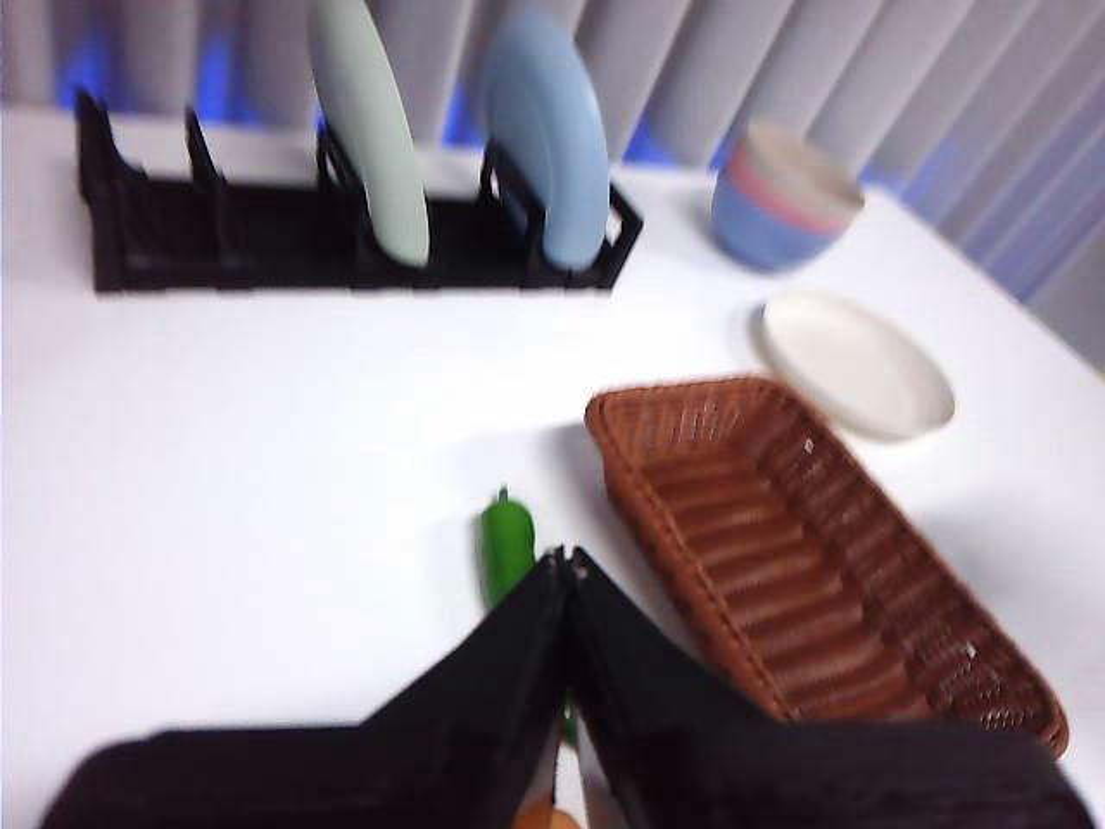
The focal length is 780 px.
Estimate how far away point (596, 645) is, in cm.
9.5
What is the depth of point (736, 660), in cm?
39.2
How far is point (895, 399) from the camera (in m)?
0.732
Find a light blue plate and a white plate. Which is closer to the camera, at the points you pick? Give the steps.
Light blue plate: at (543, 113), depth: about 56.0 cm
White plate: at (841, 354), depth: about 76.3 cm
Comparison: 56.0 < 76.3
Closer: light blue plate
